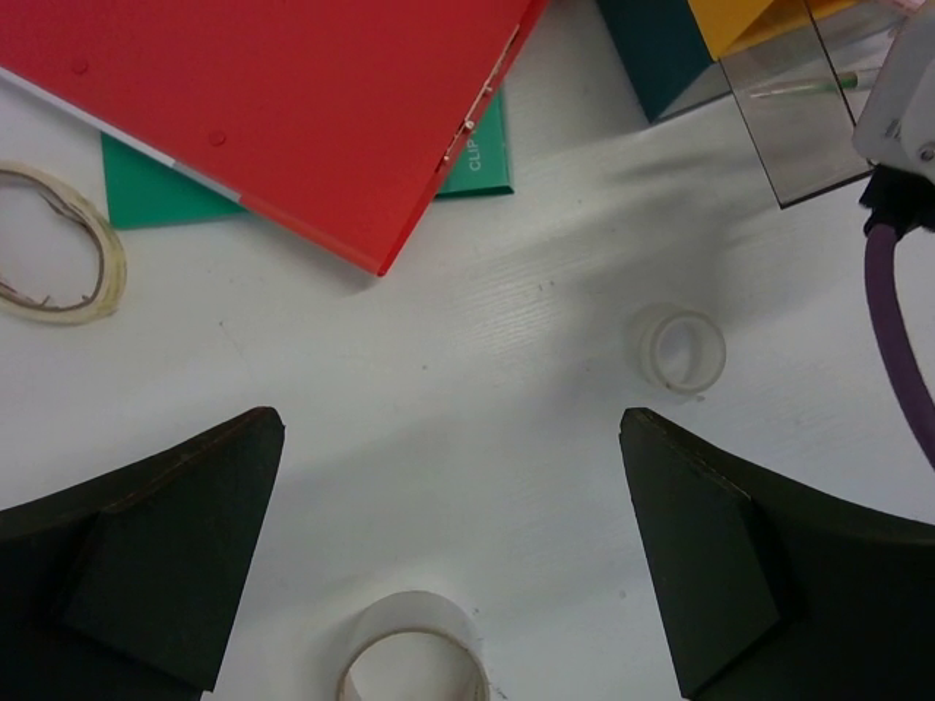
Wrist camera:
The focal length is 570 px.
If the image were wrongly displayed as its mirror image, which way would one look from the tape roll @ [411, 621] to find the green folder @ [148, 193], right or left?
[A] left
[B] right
[B]
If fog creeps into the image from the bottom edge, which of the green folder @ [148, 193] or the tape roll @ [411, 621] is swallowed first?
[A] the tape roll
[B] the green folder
[A]
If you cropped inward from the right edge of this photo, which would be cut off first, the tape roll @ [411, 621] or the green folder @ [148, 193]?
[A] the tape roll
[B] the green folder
[A]
